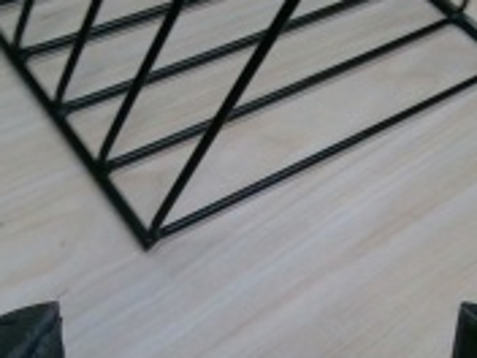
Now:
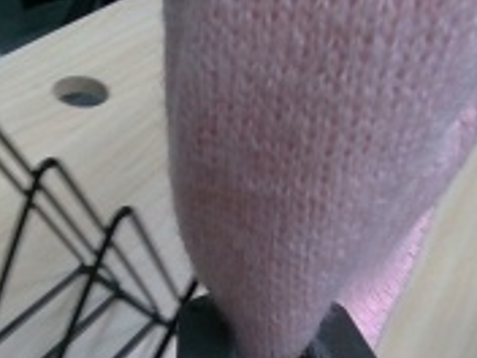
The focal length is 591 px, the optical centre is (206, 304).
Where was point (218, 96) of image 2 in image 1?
moved
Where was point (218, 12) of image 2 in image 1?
out of view
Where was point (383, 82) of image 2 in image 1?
out of view
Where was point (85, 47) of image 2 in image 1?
out of view
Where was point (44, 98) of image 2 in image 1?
out of view
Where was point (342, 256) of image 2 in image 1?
out of view
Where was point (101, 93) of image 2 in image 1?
out of view
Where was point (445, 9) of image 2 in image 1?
out of view
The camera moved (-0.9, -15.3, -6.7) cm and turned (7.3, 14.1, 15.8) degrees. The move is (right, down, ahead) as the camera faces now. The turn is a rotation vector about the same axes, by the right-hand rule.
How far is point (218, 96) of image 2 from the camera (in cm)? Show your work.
Match in image 1: it moved, so can't triangulate
Estimated depth ≈ 7.1 cm
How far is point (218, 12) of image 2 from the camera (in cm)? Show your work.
Match in image 1: out of view, so can't triangulate
Estimated depth ≈ 6.5 cm
